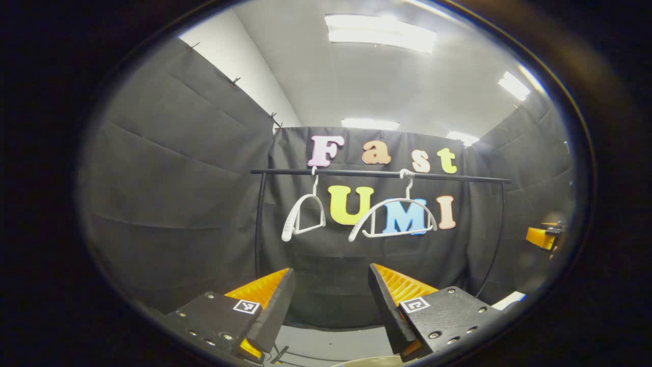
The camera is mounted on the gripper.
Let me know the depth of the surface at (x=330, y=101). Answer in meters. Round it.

2.70 m

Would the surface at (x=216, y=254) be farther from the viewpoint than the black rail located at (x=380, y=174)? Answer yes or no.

yes

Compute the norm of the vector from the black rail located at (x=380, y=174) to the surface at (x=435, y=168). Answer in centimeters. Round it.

99 cm

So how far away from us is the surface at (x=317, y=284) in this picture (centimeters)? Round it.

92 cm

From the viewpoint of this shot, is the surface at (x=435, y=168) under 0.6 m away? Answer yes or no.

no

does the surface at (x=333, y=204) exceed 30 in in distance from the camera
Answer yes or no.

yes

